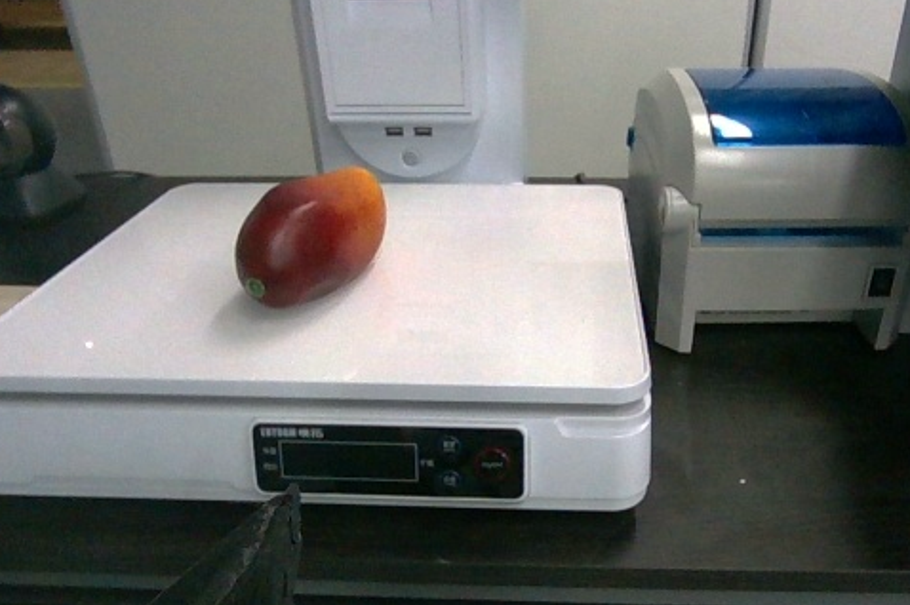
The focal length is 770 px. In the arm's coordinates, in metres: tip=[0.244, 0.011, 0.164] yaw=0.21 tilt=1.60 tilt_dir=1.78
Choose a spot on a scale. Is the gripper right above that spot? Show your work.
Scale: at (463, 309)
Spot straight below the gripper: below the picture
Error right in the picture ≈ -0.055 m
Error up in the picture ≈ 0.304 m
Picture right, in the arm's axes = (cos(yaw), sin(yaw)) = (cos(0.21), sin(0.21)) = (0.978, 0.208)
Picture up, in the arm's axes = (-sin(yaw), cos(yaw)) = (-0.208, 0.978)
Move = error right × picture right + error up × picture up = -0.055 × (0.978, 0.208) + 0.304 × (-0.208, 0.978) = (-0.117, 0.286) m
Goal = tip + move = (0.244, 0.011) + (-0.117, 0.286) = (0.127, 0.297) m
Length of the move = √((-0.117)² + 0.286²) = 0.309 m
Lined up (within 0.02 m)? 0.309 ≥ 0.02, so no
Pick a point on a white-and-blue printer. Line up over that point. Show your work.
White-and-blue printer: at (787, 202)
Spot straight below the gripper: below the picture
Error right in the picture ≈ 0.142 m
Error up in the picture ≈ 0.399 m
Picture right, in the arm's axes = (cos(yaw), sin(yaw)) = (cos(0.21), sin(0.21)) = (0.978, 0.208)
Picture up, in the arm's axes = (-sin(yaw), cos(yaw)) = (-0.208, 0.978)
Move = error right × picture right + error up × picture up = 0.142 × (0.978, 0.208) + 0.399 × (-0.208, 0.978) = (0.056, 0.420) m
Goal = tip + move = (0.244, 0.011) + (0.056, 0.420) = (0.300, 0.431) m
Length of the move = √(0.056² + 0.420²) = 0.424 m
Already lined up (within 0.02 m)? 0.424 ≥ 0.02, so no
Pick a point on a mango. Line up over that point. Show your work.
Mango: at (307, 236)
Spot straight below the gripper: below the picture
Error right in the picture ≈ -0.134 m
Error up in the picture ≈ 0.300 m
Picture right, in the arm's axes = (cos(yaw), sin(yaw)) = (cos(0.21), sin(0.21)) = (0.978, 0.208)
Picture up, in the arm's axes = (-sin(yaw), cos(yaw)) = (-0.208, 0.978)
Move = error right × picture right + error up × picture up = -0.134 × (0.978, 0.208) + 0.300 × (-0.208, 0.978) = (-0.193, 0.266) m
Goal = tip + move = (0.244, 0.011) + (-0.193, 0.266) = (0.051, 0.277) m
Length of the move = √((-0.193)² + 0.266²) = 0.329 m
Already lined up (within 0.02 m)? 0.329 ≥ 0.02, so no
